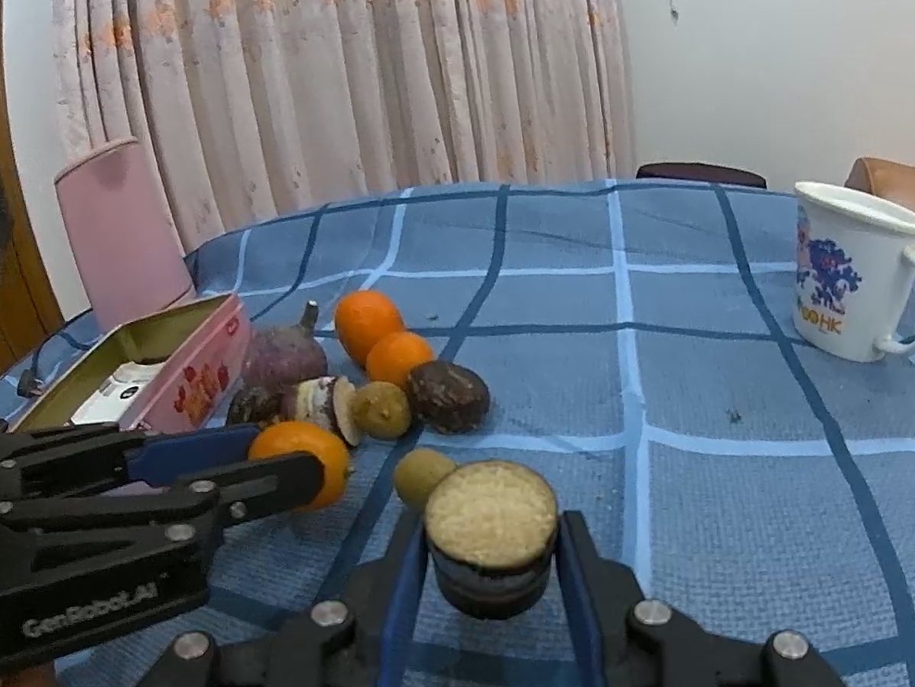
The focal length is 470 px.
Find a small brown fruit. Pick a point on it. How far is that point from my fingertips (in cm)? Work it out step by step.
Where the fingertips would meet: at (491, 537), depth ~ 12.9 cm
Small brown fruit: at (380, 403), depth ~ 20.9 cm
Ahead = object depth - fingertip depth = 20.9 - 12.9 = 8.0 cm
Right of the fingertips ~ -5.0 cm
Down from the fingertips ~ -3.9 cm
Distance = sqrt(ahead**2 + right**2 + down**2) = sqrt(8.0**2 + (-5.0)**2 + (-3.9)**2) = 10.2 cm
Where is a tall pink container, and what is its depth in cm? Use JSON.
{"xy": [112, 203], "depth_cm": 34.9}
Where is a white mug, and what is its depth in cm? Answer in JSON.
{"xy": [860, 255], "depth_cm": 18.8}
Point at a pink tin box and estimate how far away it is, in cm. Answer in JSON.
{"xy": [159, 376], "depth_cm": 21.4}
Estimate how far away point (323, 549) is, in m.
0.169
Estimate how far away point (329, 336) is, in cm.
31.9
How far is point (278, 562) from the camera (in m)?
0.165
